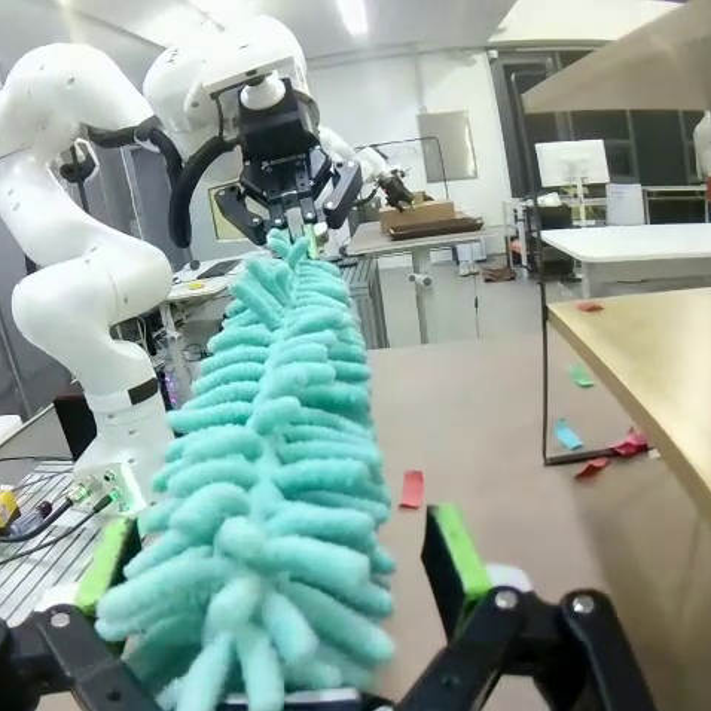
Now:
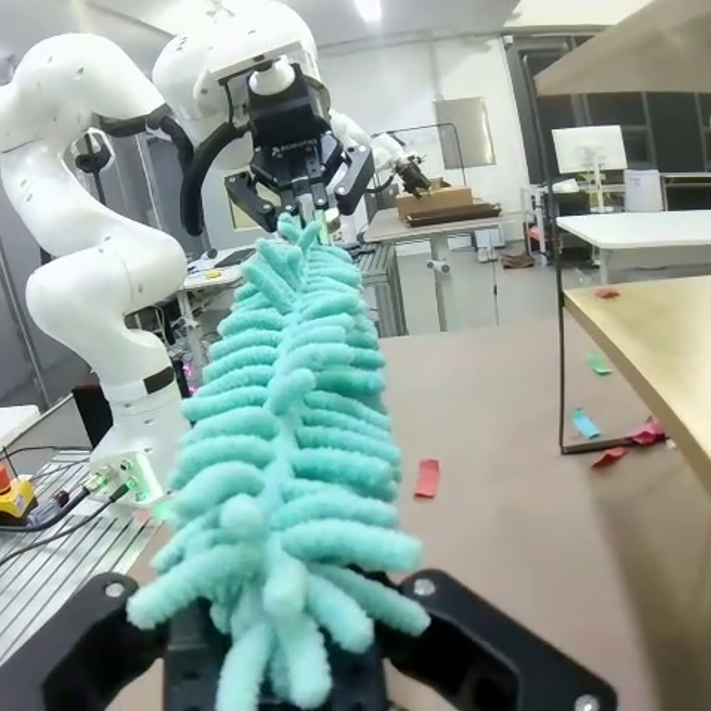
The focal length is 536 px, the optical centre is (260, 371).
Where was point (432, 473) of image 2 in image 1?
[416, 484]
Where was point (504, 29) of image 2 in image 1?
[489, 43]
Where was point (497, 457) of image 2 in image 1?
[481, 469]
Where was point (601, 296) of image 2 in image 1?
[584, 310]
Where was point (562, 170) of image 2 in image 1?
[545, 184]
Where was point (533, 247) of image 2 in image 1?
[514, 260]
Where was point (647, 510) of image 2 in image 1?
[631, 520]
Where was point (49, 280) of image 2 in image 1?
[35, 290]
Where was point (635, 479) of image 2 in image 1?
[618, 489]
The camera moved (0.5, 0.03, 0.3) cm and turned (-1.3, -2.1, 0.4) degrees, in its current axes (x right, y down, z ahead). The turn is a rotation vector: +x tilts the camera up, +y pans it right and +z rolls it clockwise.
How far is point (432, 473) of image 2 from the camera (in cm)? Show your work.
In image 1: (416, 484)
Lens distortion: too large to triangulate
Estimated depth ≈ 48.7 cm
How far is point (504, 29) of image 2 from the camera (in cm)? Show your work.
In image 1: (489, 43)
Lens distortion: too large to triangulate
Estimated depth ≈ 473.4 cm
